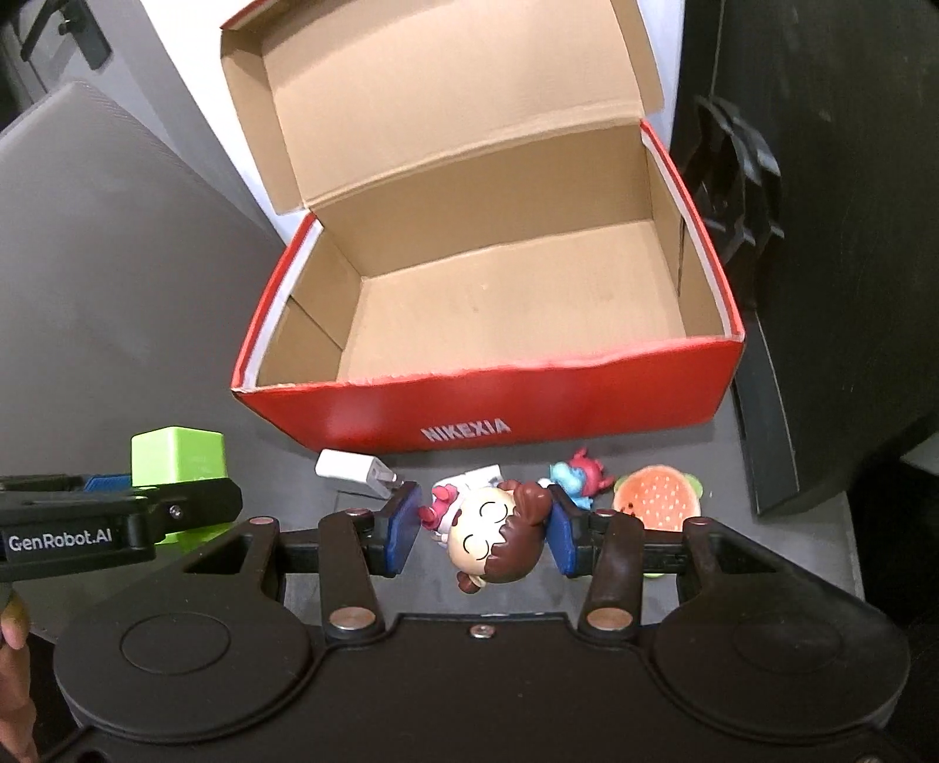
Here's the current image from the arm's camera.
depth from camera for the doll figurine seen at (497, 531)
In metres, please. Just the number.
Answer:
0.117
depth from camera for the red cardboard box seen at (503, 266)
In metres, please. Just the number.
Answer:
0.398
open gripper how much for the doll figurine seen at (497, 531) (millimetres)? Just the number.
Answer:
29
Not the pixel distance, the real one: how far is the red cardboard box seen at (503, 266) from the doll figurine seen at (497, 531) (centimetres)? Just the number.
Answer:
31.8
